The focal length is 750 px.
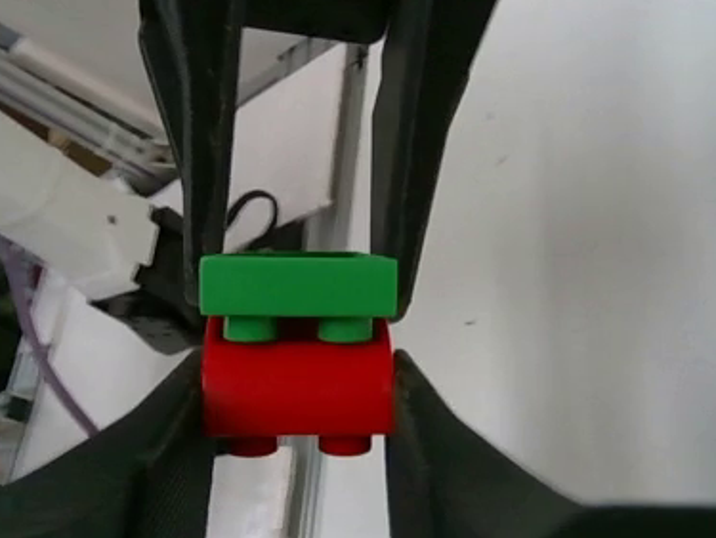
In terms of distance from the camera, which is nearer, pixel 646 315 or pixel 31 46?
pixel 646 315

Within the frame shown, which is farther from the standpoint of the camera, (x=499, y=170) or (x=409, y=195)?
(x=499, y=170)

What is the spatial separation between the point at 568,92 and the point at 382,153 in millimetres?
377

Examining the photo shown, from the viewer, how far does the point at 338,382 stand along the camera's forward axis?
12.4 centimetres

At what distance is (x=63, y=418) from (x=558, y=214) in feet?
2.042

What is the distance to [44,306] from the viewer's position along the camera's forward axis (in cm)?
101.5

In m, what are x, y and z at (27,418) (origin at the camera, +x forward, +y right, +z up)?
(0.905, -0.407, -0.185)

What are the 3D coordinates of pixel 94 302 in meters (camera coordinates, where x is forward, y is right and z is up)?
(0.509, -0.181, -0.023)

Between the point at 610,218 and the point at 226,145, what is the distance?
33.8 centimetres

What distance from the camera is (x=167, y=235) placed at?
0.522m

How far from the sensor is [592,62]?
1.613 ft

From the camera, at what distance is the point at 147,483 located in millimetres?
85

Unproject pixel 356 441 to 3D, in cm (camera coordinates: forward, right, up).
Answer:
(13.0, 0.0, -3.0)

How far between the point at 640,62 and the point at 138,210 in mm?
337

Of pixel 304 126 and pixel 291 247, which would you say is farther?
pixel 304 126

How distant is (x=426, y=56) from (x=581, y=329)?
305 mm

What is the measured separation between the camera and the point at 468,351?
18.22 inches

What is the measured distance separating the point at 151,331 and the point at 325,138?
0.793ft

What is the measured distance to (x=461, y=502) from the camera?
0.076 metres

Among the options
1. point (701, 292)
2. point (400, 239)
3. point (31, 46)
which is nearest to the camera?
point (400, 239)

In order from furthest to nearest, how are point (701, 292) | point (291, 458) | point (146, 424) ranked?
point (291, 458) > point (701, 292) > point (146, 424)

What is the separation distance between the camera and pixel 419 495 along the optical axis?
8.7cm

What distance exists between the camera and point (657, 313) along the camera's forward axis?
385mm
